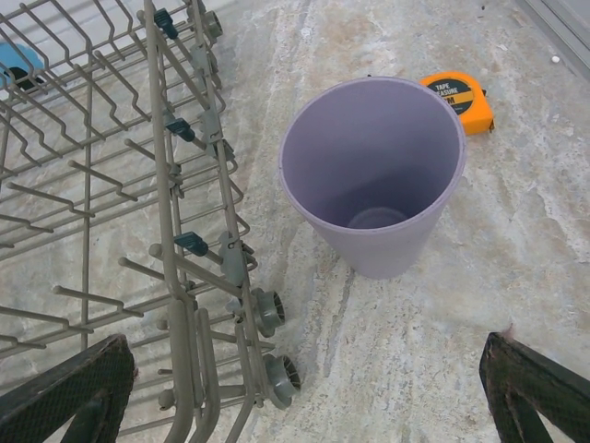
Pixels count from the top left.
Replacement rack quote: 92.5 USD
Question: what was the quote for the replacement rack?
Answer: 92.5 USD

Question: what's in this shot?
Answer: A grey dish rack with wheels, a purple cup and an orange tape measure sit on a worn, mottled surface, with dark gripper fingers at the bottom corners.

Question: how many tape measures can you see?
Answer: Just one.

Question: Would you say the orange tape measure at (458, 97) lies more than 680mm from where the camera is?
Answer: nope

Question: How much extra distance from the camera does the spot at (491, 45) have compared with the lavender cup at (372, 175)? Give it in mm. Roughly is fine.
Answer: about 77mm

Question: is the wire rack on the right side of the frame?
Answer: No, it's on the left.

